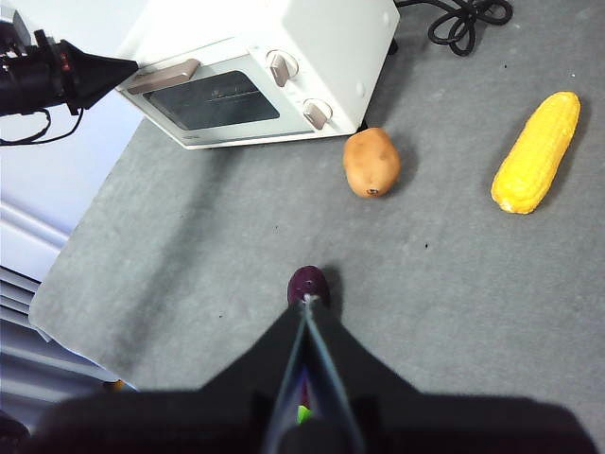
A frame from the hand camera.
Prompt: Is it the case that point (147, 54) lies farther from the camera than point (319, 275)? (yes/no)
Response: yes

Prompt: What depth would a depth sensor at the camera report for point (112, 305)?
Response: 69.3 cm

Prompt: depth check: point (382, 417) vs point (365, 45), which is farther
Response: point (365, 45)

